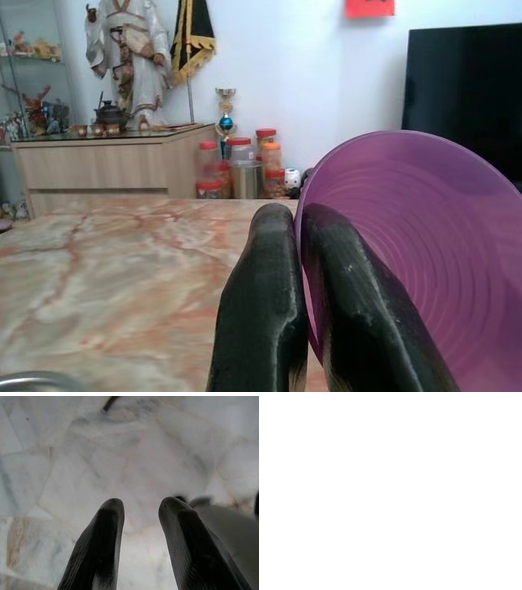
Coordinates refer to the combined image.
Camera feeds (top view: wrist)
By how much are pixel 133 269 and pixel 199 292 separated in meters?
0.14

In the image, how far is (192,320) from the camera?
0.41m

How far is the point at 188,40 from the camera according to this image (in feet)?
4.69

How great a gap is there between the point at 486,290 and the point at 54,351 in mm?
419

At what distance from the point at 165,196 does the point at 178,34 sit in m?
0.80

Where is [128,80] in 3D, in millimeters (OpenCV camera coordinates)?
(-511, -438, 1279)

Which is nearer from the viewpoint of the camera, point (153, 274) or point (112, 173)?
point (153, 274)

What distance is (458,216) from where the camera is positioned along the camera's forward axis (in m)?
0.12

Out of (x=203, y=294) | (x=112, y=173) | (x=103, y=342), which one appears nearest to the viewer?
(x=103, y=342)

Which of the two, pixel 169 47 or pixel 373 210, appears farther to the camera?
pixel 169 47

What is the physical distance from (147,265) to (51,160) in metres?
0.78

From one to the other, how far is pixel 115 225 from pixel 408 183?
72.5cm

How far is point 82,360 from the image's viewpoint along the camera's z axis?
347mm

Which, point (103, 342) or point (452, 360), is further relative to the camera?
point (103, 342)

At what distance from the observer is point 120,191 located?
1084 millimetres

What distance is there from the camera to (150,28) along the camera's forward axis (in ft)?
4.23

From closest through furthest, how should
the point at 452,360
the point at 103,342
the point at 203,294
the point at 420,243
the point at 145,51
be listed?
the point at 452,360 → the point at 420,243 → the point at 103,342 → the point at 203,294 → the point at 145,51

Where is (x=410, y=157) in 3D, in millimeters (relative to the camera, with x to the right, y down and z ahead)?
(53, -12, 115)

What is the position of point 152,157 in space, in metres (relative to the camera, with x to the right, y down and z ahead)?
(-0.336, -0.111, 1.030)

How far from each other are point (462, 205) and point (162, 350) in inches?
13.51

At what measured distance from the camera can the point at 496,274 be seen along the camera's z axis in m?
0.11

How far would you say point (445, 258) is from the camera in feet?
0.42

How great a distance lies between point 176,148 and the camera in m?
1.09
